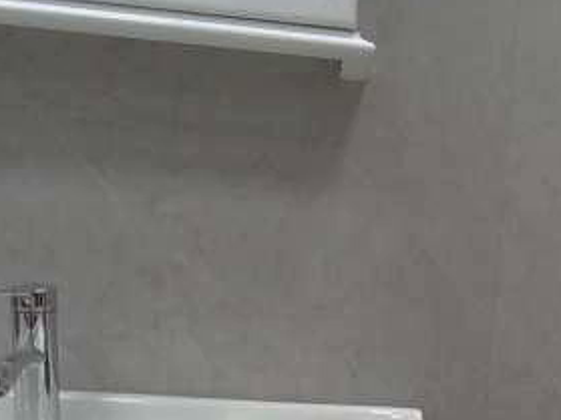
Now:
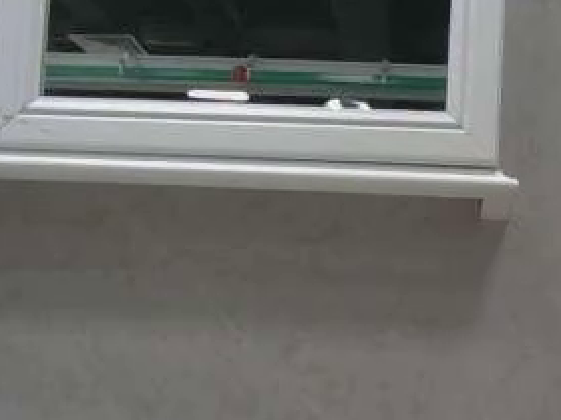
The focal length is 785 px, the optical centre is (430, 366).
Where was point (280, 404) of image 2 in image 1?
[147, 252]
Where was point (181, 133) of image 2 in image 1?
out of view
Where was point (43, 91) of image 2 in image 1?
out of view
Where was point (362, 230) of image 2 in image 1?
[224, 82]
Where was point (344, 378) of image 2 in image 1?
[209, 228]
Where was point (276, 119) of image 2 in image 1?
out of view
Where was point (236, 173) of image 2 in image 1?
[94, 19]
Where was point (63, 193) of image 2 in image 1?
out of view
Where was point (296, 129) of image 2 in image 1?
out of view
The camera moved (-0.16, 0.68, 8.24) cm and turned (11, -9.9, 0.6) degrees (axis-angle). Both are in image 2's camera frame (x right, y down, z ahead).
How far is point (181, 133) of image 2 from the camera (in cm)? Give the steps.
Same point in image 1: out of view, so can't triangulate
Depth ≈ 70.1 cm
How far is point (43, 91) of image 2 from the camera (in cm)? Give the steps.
Same point in image 1: out of view, so can't triangulate
Depth ≈ 71.8 cm
